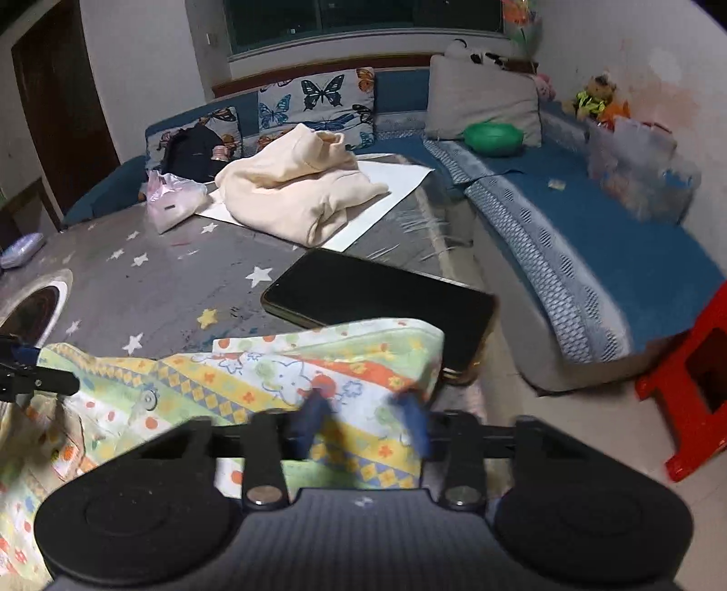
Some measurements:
For pixel (474, 92) and pixel (229, 212), which is farther from the camera? pixel (474, 92)
Distance of pixel (624, 275) from the lens? Use meters. Number only. 0.65
What depth would a depth sensor at the camera report for pixel (604, 127)? Use meters. Number only. 0.86
Please report the distance between the lens and pixel (470, 239). Use meters. Number only. 1.26
